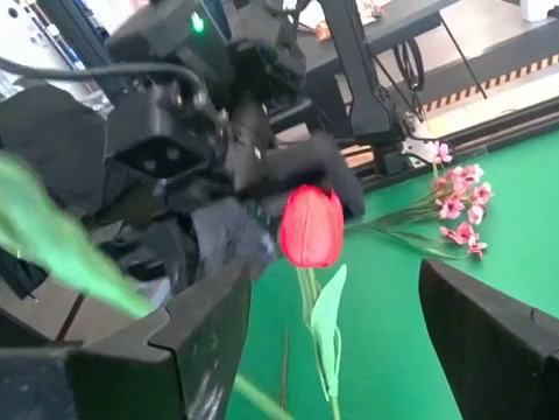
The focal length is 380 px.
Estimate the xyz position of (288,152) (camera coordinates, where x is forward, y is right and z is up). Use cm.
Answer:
(20.6, 0.5, 3.2)

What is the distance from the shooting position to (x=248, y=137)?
0.908 ft

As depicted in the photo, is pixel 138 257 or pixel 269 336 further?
pixel 269 336

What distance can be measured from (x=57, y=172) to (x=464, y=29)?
3.351 m

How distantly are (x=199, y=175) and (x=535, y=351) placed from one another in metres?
0.210

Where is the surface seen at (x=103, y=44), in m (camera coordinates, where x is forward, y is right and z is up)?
(0.559, -0.256, 0.240)

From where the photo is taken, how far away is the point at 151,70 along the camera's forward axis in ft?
0.769

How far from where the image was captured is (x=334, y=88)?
0.955 m

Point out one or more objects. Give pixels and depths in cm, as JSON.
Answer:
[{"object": "red bud", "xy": [311, 225], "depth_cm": 19.7}]

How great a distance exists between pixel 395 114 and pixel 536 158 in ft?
0.796

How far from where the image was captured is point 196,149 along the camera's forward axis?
0.735ft

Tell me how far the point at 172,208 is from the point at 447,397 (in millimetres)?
353

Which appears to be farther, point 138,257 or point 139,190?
point 139,190

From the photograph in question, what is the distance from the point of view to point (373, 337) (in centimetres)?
48.0

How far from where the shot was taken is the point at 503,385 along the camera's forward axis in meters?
0.065

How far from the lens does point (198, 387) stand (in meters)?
0.067

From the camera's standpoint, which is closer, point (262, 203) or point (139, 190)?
point (262, 203)

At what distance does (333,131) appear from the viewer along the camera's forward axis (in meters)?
1.020
